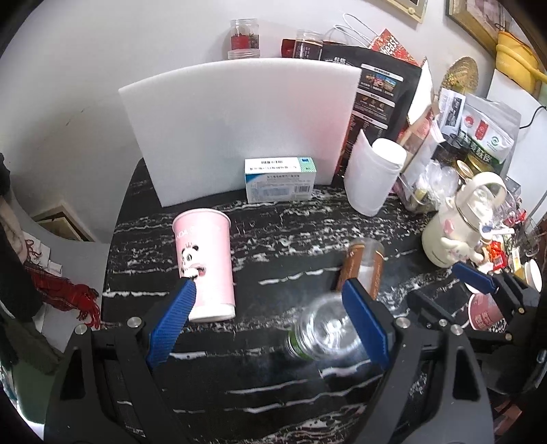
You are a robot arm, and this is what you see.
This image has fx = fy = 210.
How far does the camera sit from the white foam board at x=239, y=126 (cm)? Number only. 31
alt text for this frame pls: Gripper camera view of cups and a small box on a dark patterned surface in front of a white panel.
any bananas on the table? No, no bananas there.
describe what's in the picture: Black and blue gripper fingers reach over a black surface with white markings that holds a pink cup, a brown cup, a shiny cup, a white cup and a small box, with a white panel behind and assorted household items to the right.
